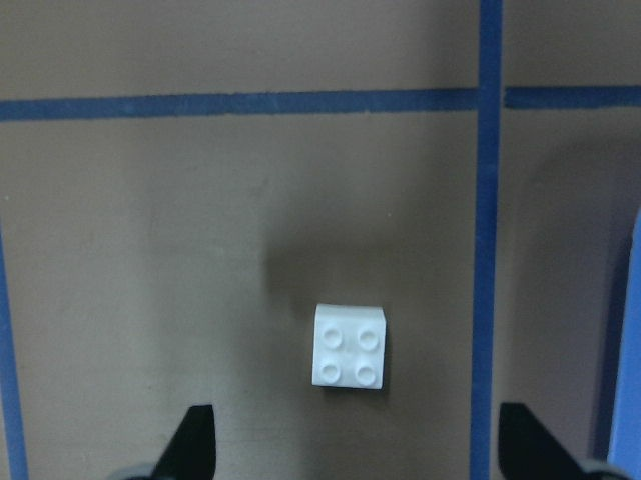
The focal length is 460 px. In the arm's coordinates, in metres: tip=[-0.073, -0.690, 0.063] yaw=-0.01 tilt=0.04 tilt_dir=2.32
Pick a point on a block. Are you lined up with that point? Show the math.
Block: pixel (348, 332)
Spot straight below the gripper: (354, 357)
Offset right in the picture ≈ -0.002 m
Offset up in the picture ≈ 0.011 m
Picture right, in the arm's axes = (cos(yaw), sin(yaw)) = (cos(-0.01), sin(-0.01)) = (1.000, -0.010)
Picture up, in the arm's axes = (-sin(yaw), cos(yaw)) = (0.010, 1.000)
Move = offset right × picture right + offset up × picture up = -0.002 × (1.000, -0.010) + 0.011 × (0.010, 1.000) = (-0.002, 0.011) m
Target = tip + move = (-0.073, -0.690) + (-0.002, 0.011) = (-0.075, -0.679) m
Distance to move = √((-0.002)² + 0.011²) = 0.011 m
Lined up (within 0.02 m)? 0.011 < 0.02, so yes
